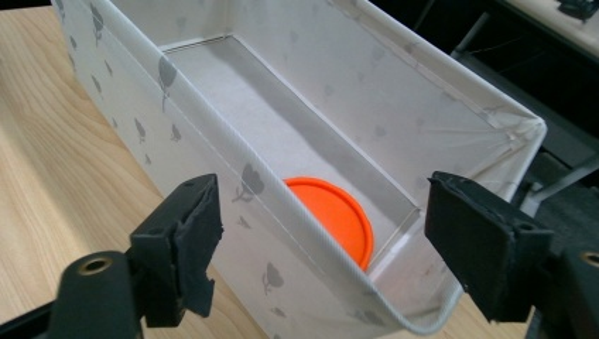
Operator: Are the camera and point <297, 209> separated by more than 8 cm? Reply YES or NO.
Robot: YES
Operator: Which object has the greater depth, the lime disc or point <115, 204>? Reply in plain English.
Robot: I'd need a view that shows the lime disc, and this one doesn't.
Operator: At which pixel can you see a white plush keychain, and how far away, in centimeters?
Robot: I can't find the white plush keychain in this picture.
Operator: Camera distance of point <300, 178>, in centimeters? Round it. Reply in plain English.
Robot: Close to 41 cm.
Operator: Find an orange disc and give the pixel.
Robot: <332, 218>
